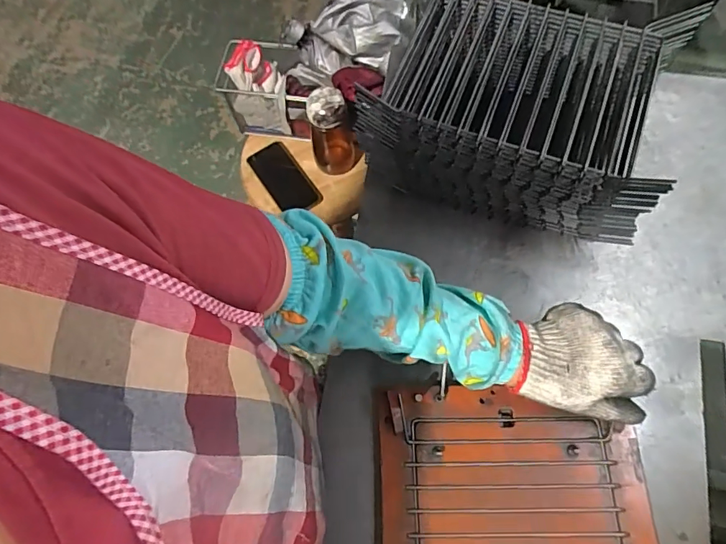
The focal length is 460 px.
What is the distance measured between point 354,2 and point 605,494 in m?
0.76

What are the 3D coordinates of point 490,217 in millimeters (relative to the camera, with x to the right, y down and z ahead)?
(150, -65, 541)

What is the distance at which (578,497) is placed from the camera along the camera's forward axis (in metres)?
0.43

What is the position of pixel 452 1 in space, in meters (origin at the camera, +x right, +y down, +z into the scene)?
(0.104, -0.314, 0.531)

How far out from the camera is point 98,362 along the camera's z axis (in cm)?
19.0

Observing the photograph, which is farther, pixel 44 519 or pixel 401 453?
pixel 401 453

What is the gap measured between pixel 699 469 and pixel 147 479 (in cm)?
50.7

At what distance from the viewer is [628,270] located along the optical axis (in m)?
0.52

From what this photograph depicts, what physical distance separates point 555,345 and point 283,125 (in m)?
0.68

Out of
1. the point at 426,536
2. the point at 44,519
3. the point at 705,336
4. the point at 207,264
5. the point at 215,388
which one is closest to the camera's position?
the point at 44,519

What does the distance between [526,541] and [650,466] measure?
0.15 meters

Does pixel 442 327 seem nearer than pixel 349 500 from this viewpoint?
Yes

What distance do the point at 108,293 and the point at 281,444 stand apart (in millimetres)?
127

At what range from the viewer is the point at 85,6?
1.88m

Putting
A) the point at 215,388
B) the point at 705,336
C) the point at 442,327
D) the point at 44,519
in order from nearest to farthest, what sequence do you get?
the point at 44,519 → the point at 215,388 → the point at 442,327 → the point at 705,336

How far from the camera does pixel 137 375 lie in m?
0.20

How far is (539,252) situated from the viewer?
0.53m

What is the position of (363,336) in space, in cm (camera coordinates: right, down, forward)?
(0.1, 5.4, 38.5)

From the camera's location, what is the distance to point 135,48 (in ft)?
5.98

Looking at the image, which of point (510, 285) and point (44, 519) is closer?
point (44, 519)

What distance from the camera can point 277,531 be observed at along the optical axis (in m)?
0.27

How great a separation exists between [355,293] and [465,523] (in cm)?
24.8

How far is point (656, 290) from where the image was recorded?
1.668 feet
